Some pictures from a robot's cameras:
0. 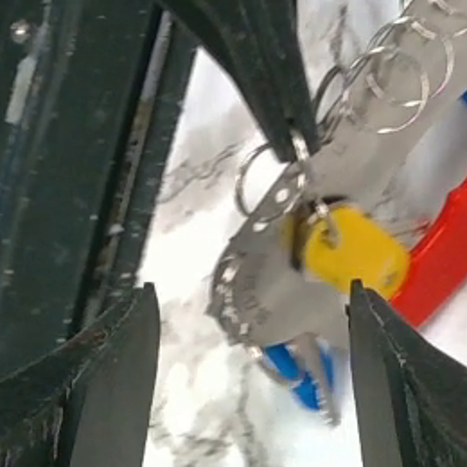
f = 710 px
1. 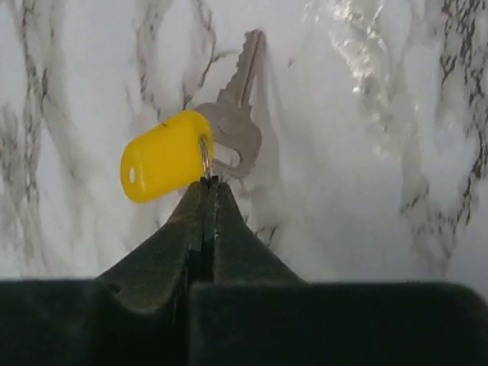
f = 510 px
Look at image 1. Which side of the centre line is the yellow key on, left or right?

left

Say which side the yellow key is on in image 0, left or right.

right

